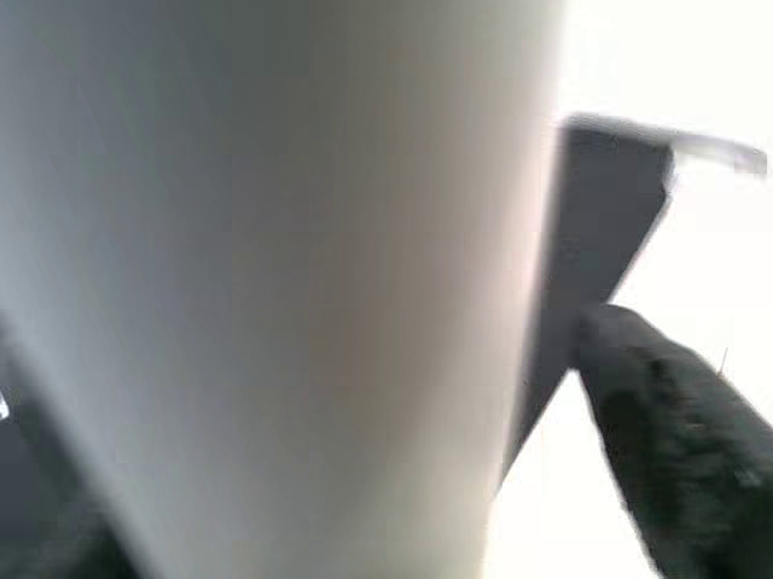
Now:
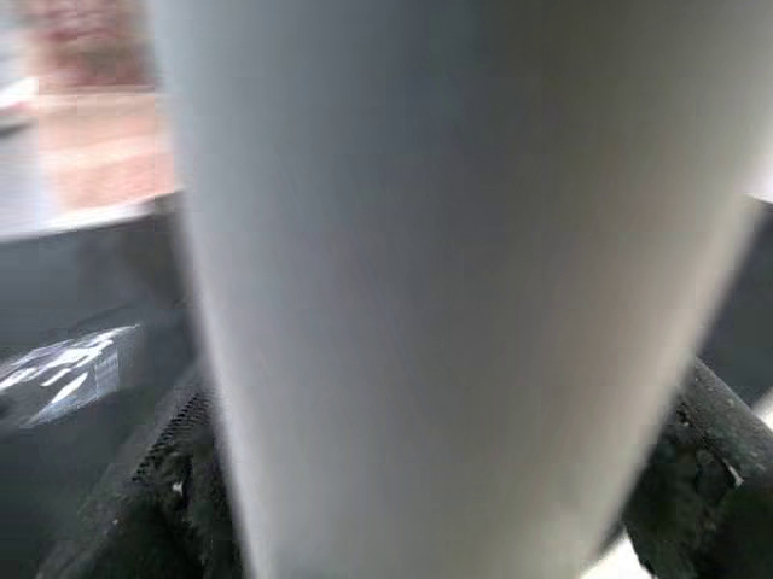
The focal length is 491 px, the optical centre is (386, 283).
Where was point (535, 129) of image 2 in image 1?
out of view
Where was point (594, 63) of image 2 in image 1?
out of view
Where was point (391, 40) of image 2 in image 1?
out of view
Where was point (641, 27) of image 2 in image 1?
out of view
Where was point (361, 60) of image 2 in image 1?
out of view
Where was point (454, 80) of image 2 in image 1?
out of view
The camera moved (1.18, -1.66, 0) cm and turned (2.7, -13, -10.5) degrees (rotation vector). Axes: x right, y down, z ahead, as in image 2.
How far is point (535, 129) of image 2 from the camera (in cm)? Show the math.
Match in image 1: out of view, so can't triangulate
Estimated depth ≈ 4.2 cm
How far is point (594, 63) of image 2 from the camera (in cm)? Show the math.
Match in image 1: out of view, so can't triangulate
Estimated depth ≈ 4.0 cm
